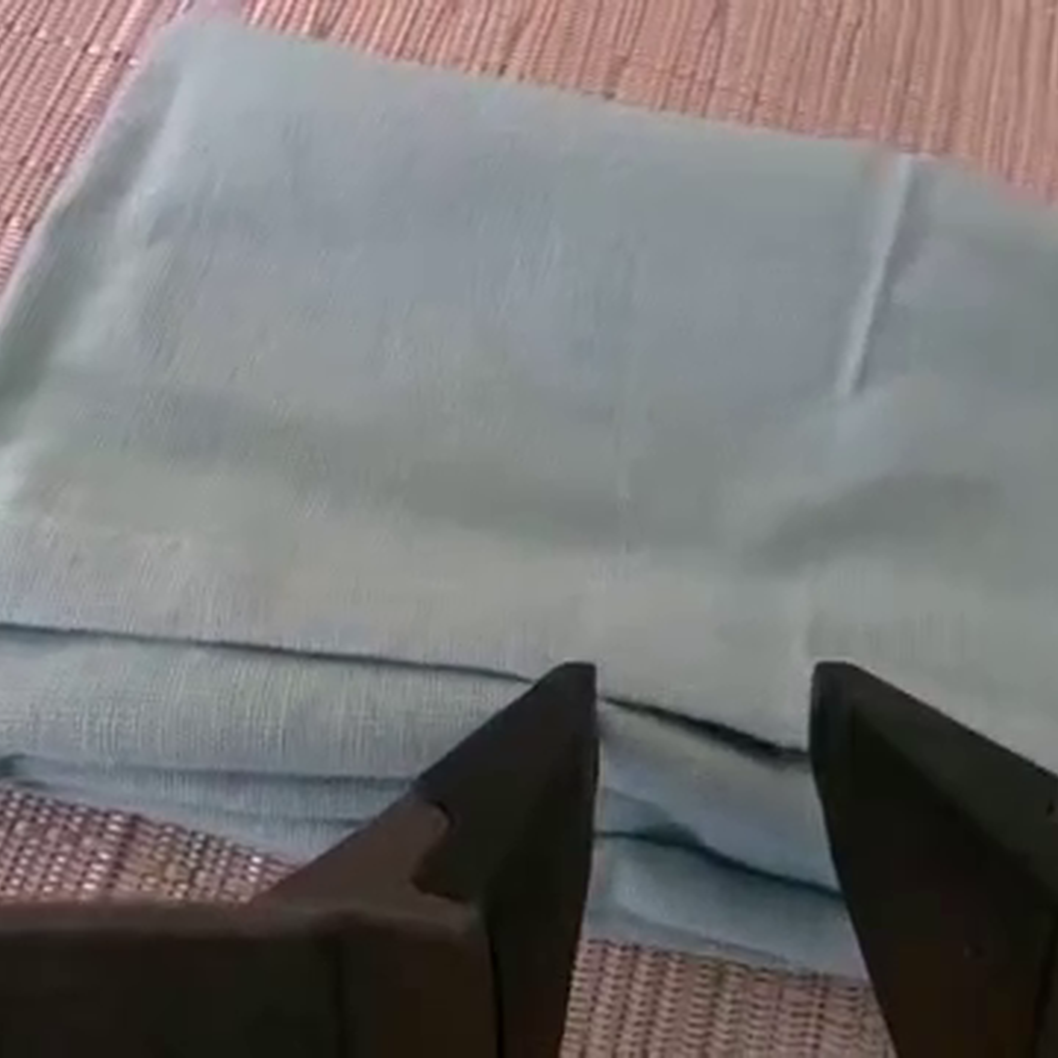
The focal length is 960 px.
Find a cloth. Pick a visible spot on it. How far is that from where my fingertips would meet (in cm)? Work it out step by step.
Where the fingertips would meet: pixel (707, 706), depth: about 11.0 cm
Cloth: pixel (483, 380), depth: about 14.9 cm
Forward = object depth - fingertip depth = 14.9 - 11.0 = 3.9 cm
Right of the fingertips: about -3.1 cm
Down from the fingertips: about -4.4 cm
Total distance = sqrt(forward^2 + right^2 + down^2) = sqrt(3.9^2 + (-3.1)^2 + (-4.4)^2) = 6.6 cm
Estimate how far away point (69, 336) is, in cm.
14.0
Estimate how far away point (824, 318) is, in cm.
15.1
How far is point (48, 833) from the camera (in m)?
0.129
